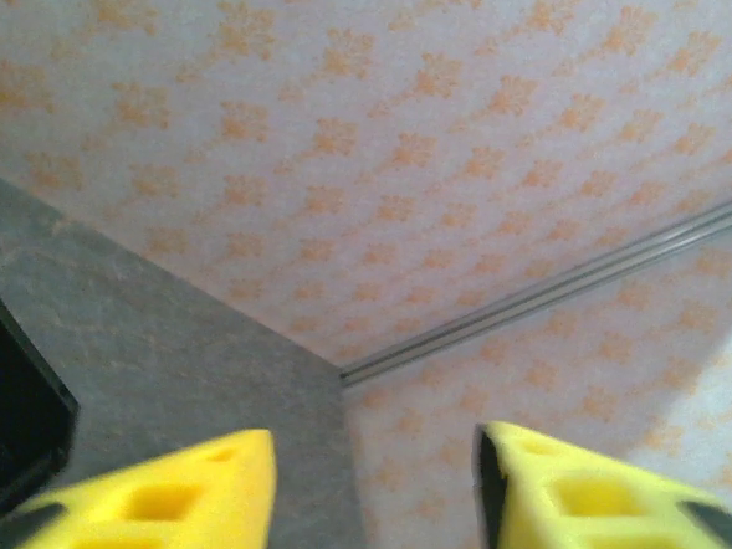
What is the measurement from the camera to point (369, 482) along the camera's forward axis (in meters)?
0.876

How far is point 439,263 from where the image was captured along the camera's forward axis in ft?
2.464

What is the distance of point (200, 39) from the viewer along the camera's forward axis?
16.32 inches

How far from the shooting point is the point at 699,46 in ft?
1.670

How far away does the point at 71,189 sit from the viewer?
1.679ft

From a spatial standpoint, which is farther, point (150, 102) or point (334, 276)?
point (334, 276)

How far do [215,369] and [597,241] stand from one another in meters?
0.608

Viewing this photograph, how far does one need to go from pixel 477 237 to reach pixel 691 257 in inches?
14.30

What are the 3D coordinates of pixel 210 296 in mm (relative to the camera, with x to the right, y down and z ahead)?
(-219, 31, 691)

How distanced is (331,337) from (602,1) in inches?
24.59

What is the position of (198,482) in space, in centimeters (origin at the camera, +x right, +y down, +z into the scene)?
(-2.4, 3.0, 7.1)

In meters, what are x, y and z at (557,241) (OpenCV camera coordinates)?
(0.298, -0.051, 0.756)

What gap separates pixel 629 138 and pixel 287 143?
42.2cm

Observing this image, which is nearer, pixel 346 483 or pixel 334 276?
pixel 334 276

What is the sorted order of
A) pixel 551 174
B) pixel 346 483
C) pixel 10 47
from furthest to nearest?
pixel 346 483 > pixel 551 174 > pixel 10 47

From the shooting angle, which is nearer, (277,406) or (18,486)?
(18,486)

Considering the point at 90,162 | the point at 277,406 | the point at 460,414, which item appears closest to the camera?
the point at 90,162

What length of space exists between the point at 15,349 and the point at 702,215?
89.4cm

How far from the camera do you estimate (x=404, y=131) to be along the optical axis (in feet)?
1.746

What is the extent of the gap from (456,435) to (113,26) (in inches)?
29.33

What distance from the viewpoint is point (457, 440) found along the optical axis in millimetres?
833

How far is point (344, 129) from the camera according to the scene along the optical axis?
517 mm

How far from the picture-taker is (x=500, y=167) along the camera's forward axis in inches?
23.74
